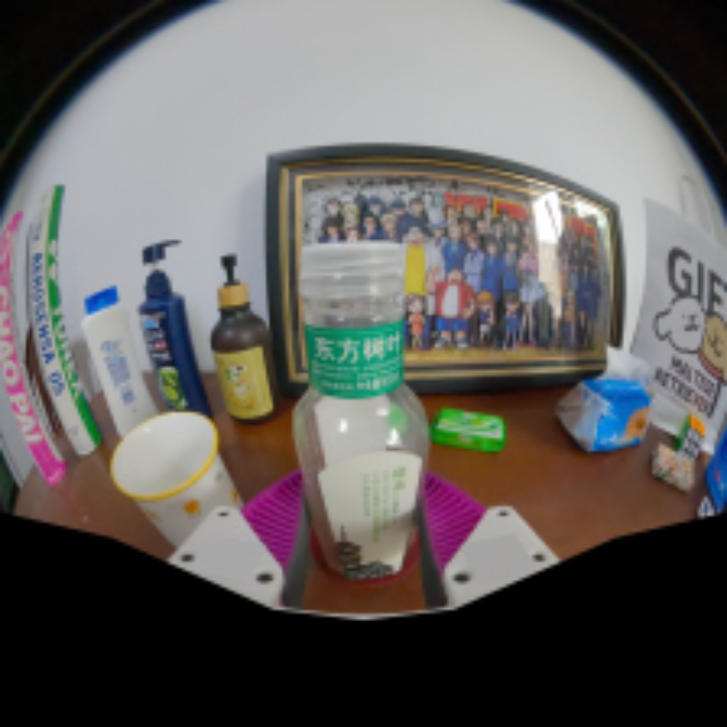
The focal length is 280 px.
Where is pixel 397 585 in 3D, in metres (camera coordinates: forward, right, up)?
(0.152, 0.023, -0.159)

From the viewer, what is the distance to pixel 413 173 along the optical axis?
314 millimetres

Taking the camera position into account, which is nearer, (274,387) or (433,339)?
(274,387)

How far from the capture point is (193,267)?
40.1 centimetres

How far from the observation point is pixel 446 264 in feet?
1.132

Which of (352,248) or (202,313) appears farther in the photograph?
(202,313)

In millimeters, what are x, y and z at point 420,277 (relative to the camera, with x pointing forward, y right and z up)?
(349, 71, 109)

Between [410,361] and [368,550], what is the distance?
0.939 feet

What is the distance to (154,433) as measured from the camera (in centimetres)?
18.1

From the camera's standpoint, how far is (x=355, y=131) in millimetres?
323

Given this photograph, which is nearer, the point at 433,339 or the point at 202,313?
the point at 433,339

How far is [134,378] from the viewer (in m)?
0.285

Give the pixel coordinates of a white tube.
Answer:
(115, 352)

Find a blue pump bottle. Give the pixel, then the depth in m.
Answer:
(167,326), 0.262 m

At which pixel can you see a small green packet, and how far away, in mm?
(472, 426), 286 mm

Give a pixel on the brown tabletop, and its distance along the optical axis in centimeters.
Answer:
[520, 488], 22.3 centimeters

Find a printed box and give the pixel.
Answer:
[686,365]

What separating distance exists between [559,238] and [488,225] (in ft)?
0.440

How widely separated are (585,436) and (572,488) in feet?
0.237

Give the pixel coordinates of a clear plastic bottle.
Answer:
(355, 417)

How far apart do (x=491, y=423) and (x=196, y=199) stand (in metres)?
0.550

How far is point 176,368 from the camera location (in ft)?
0.932

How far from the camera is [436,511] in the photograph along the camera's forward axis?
0.103 meters
